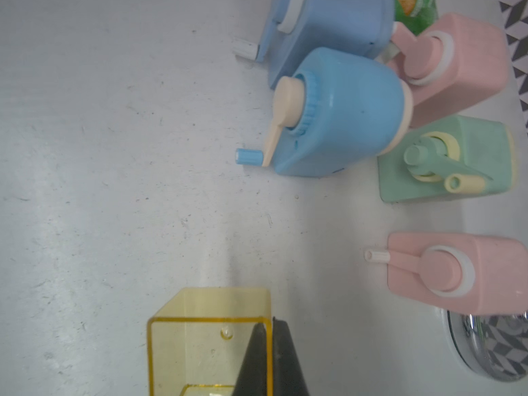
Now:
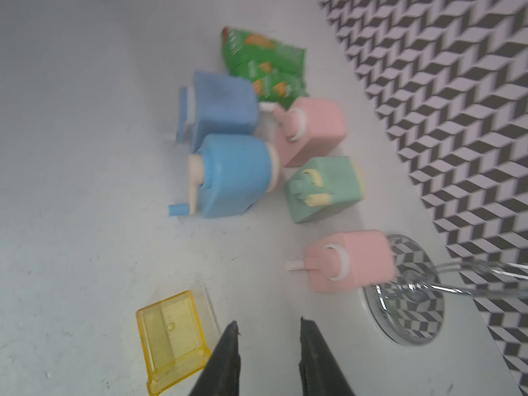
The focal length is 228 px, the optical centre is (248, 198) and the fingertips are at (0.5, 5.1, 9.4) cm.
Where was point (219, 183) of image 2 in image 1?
[322, 130]
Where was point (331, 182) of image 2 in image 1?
[475, 158]
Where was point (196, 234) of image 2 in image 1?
[262, 192]
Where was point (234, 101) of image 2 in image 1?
[363, 0]
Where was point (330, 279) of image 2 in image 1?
[431, 291]
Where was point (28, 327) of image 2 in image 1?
[66, 268]
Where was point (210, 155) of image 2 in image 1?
[317, 81]
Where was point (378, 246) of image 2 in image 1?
[518, 266]
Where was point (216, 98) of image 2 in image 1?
out of view
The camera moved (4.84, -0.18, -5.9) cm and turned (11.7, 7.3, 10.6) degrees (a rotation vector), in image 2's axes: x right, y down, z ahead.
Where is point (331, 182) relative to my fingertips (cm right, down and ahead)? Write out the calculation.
Match in image 1: (475, 158)
Lens distortion: small
Without the rotation = (475, 158) rotated by (-11.7, -7.3, -10.6) degrees = (413, 173)
Parallax in x = 413 - 331 = 82 px
Pixels from centre = 413 - 248 = 165 px
Depth = (focal length * move right - pixels from centre * move ahead) / parallax = (228 * 4.84 - 165 * (-5.9)) / 82 = (1103.52 - (-973.5)) / 82 = 2077.02 / 82 = 25.3 cm
Right of the camera ≈ 9.2 cm
Down from the camera ≈ -1.6 cm
From the fingertips = (right, down, depth) - fingertips = (9.2, -1.6, 25.3) - (0.5, 5.1, 9.4) = (8.7, -6.7, 15.9) cm
Would the fingertips close on that exact spot? no
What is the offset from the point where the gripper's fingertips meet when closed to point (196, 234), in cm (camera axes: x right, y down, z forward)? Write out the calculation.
Match in image 1: (262, 192)
Lens distortion: small
Without the rotation = (262, 192) rotated by (-11.7, -7.3, -10.6) degrees = (236, 239)
Parallax in x = 236 - 196 = 40 px
Pixels from centre = 236 - 248 = -12 px
Depth = (focal length * move right - pixels from centre * move ahead) / parallax = (228 * 4.84 - (-12) * (-5.9)) / 40 = (1103.52 - 70.8) / 40 = 1032.72 / 40 = 25.8 cm
Right of the camera ≈ -5.9 cm
Down from the camera ≈ 3.8 cm
From the fingertips = (right, down, depth) - fingertips = (-5.9, 3.8, 25.8) - (0.5, 5.1, 9.4) = (-6.4, -1.3, 16.4) cm
Would the fingertips close on that exact spot? no
